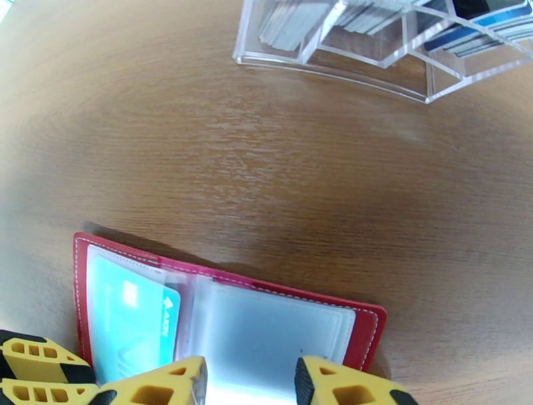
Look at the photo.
What is the remaining forward travel for the fingers to reach the red wallet?
=> 1.9 cm
Estimate how far from the lens the red card holder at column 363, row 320 is.
=> 11.0 cm
Left or right of the gripper: the red wallet?
=> right
gripper has to go left to reach the teal card? (Y/N)
=> Y
Does the end effector need a leftward or rightward shift to align with the red card holder?
=> right
